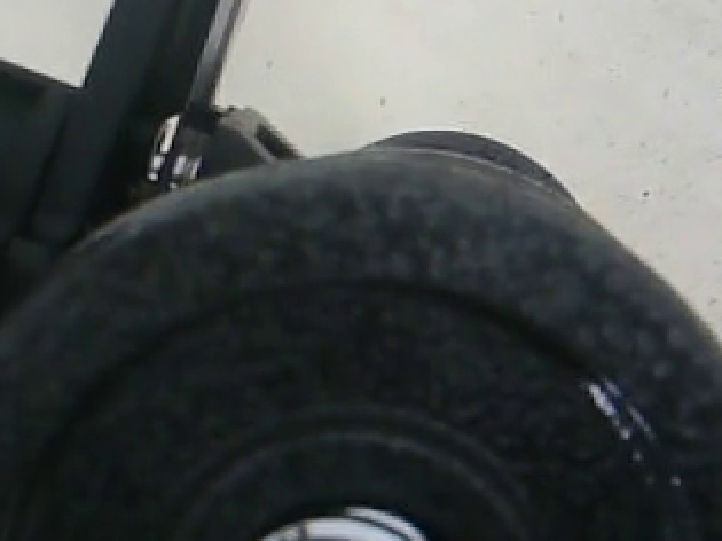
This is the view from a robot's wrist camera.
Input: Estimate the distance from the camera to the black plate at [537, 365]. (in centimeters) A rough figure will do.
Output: 9 centimetres
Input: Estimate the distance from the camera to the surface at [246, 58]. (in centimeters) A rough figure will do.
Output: 49 centimetres
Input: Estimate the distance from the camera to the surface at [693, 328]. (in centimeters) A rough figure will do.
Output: 9 centimetres
